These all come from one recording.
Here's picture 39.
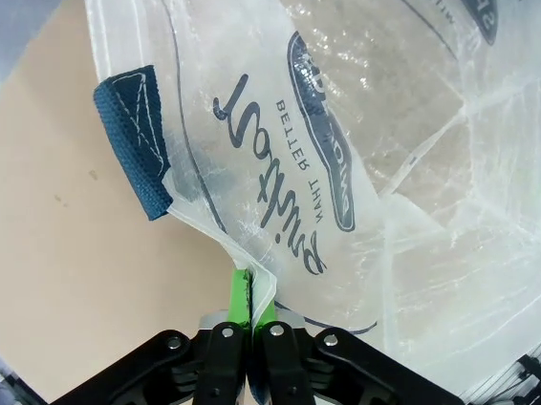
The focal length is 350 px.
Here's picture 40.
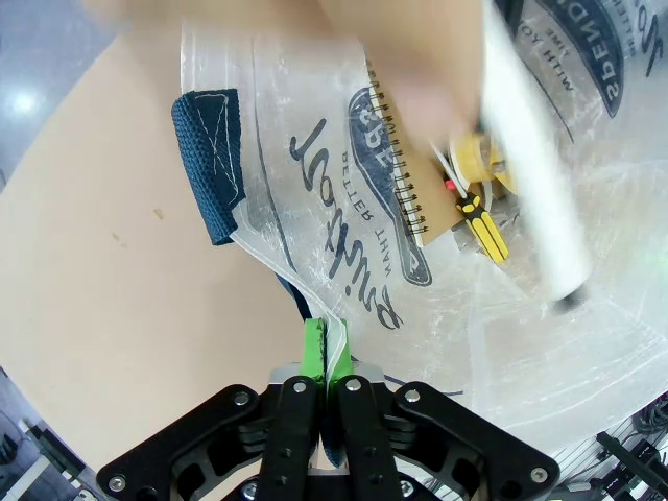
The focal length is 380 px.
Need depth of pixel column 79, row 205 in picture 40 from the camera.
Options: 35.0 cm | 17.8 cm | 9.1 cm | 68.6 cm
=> 35.0 cm
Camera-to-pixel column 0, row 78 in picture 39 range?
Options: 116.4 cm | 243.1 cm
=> 116.4 cm
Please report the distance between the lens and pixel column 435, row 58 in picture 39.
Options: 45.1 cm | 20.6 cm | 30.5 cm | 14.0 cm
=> 30.5 cm
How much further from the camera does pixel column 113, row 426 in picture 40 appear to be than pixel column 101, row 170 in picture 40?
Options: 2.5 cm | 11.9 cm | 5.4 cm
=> 5.4 cm
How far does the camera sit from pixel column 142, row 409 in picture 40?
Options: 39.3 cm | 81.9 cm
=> 39.3 cm
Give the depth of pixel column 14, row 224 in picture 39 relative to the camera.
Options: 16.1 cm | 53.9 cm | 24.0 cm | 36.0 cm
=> 36.0 cm
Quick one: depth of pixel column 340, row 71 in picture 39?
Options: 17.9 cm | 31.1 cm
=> 31.1 cm
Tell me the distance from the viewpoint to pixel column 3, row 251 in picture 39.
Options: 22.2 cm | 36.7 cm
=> 36.7 cm
